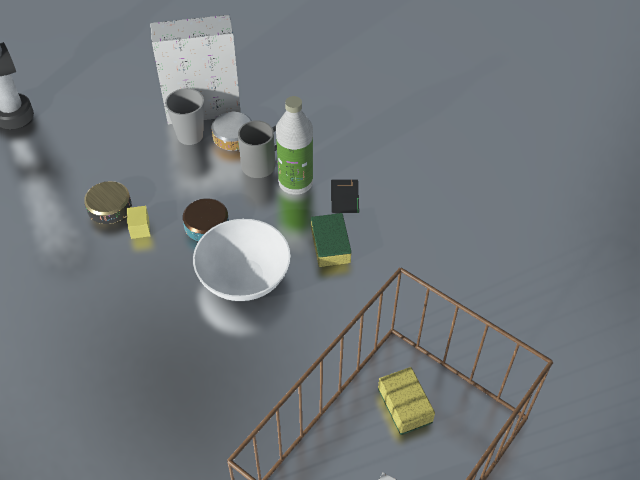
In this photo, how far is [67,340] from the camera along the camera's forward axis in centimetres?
145.1

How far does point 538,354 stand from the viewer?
4.008 feet

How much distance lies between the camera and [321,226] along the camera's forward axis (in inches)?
61.38

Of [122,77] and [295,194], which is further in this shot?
[122,77]

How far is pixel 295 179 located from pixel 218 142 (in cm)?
20.3

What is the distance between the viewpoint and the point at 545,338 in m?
1.46

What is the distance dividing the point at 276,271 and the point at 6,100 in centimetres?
68.1

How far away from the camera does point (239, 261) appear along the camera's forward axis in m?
1.55

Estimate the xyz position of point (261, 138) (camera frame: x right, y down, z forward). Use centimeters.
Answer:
(-11.7, -20.2, 168.1)

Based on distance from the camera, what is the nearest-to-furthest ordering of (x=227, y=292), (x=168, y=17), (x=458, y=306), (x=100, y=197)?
(x=458, y=306) → (x=227, y=292) → (x=100, y=197) → (x=168, y=17)

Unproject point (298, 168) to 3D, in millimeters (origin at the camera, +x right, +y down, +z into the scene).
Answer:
(-41, -135, 1593)

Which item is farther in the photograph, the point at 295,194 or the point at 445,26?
the point at 445,26

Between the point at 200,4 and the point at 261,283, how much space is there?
0.83 metres

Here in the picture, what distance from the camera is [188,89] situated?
66.68 inches

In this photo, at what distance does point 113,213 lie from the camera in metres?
1.58

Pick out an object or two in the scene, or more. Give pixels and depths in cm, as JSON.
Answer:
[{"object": "box", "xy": [198, 61], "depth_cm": 165.0}, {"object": "block", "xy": [138, 222], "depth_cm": 156.3}]

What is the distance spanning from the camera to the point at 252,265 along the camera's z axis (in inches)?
60.77

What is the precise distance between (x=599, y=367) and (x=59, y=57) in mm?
1316
